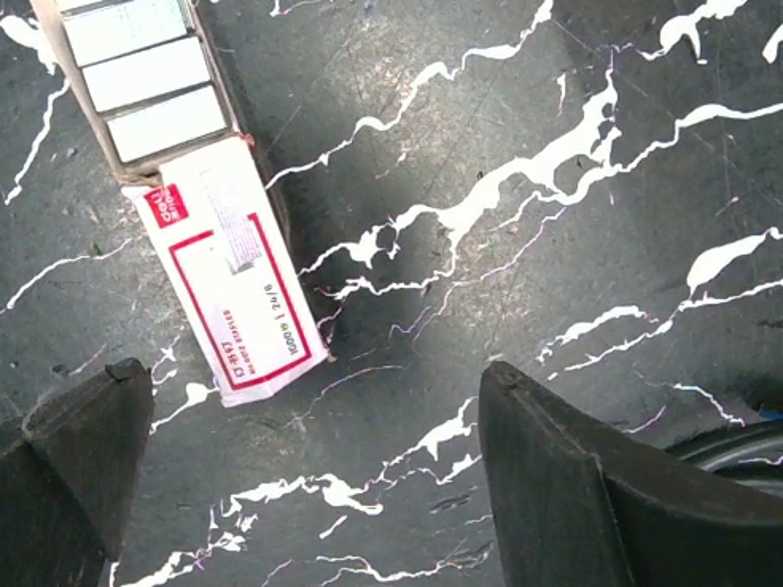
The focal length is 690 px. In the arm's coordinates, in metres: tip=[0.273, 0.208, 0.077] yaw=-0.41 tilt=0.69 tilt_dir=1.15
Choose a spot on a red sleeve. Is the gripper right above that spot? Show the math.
Red sleeve: pixel (244, 287)
Going straight down, the gripper lands at: (314, 329)
Error right in the picture ≈ -0.019 m
Error up in the picture ≈ 0.013 m
Picture right, in the arm's axes = (cos(yaw), sin(yaw)) = (cos(-0.41), sin(-0.41)) = (0.917, -0.399)
Picture up, in the arm's axes = (-sin(yaw), cos(yaw)) = (0.399, 0.917)
Move = error right · picture right + error up · picture up = -0.019 · (0.917, -0.399) + 0.013 · (0.399, 0.917) = (-0.012, 0.020) m
Goal = tip + move = (0.273, 0.208) + (-0.012, 0.020) = (0.261, 0.228) m
Distance to move = √((-0.012)² + 0.020²) = 0.023 m
Lined up (within 0.02 m)? 0.023 ≥ 0.02, so no
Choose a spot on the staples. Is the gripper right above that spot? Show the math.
Staples: pixel (144, 72)
Going straight down, the gripper lands at: (314, 329)
Error right in the picture ≈ -0.046 m
Error up in the picture ≈ 0.071 m
Picture right, in the arm's axes = (cos(yaw), sin(yaw)) = (cos(-0.41), sin(-0.41)) = (0.917, -0.399)
Picture up, in the arm's axes = (-sin(yaw), cos(yaw)) = (0.399, 0.917)
Move = error right · picture right + error up · picture up = -0.046 · (0.917, -0.399) + 0.071 · (0.399, 0.917) = (-0.014, 0.083) m
Goal = tip + move = (0.273, 0.208) + (-0.014, 0.083) = (0.259, 0.291) m
Distance to move = √((-0.014)² + 0.083²) = 0.084 m
Lined up (within 0.02 m)? 0.084 ≥ 0.02, so no
